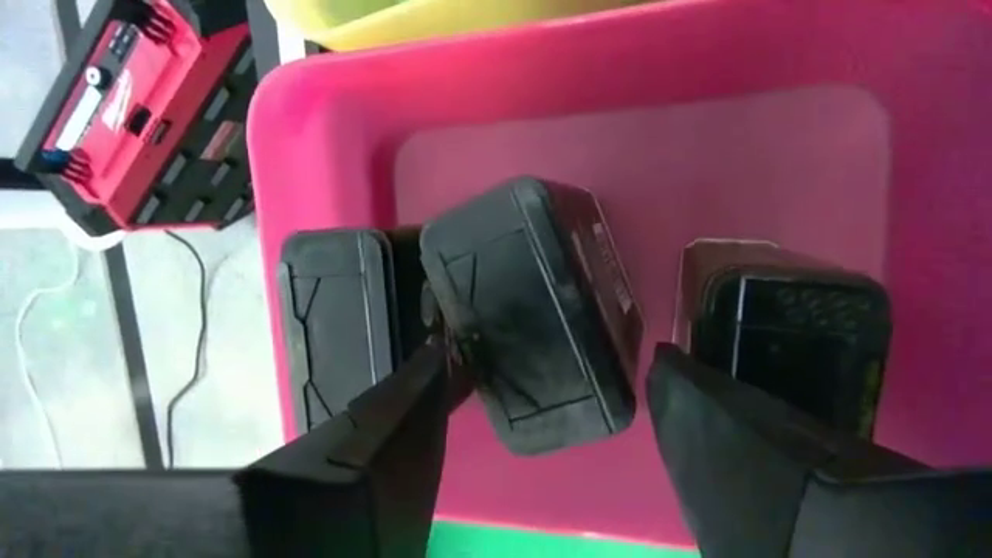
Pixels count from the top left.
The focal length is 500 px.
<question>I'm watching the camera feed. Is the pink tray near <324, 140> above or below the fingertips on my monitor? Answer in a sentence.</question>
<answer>The pink tray near <324, 140> appears above the fingertips in the picture.</answer>
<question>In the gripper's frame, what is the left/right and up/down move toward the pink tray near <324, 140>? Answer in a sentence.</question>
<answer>In the gripper frame, pointing the fingers straight at the pink tray near <324, 140> calls for a shift of 0.065m left and 0.044m up.</answer>
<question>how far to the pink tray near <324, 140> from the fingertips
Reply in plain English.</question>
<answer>Straight-line range from the fingertips to the pink tray near <324, 140>: 0.101m.</answer>
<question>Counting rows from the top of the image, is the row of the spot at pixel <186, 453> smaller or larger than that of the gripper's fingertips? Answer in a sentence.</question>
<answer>The row number is larger for the spot at pixel <186, 453>.</answer>
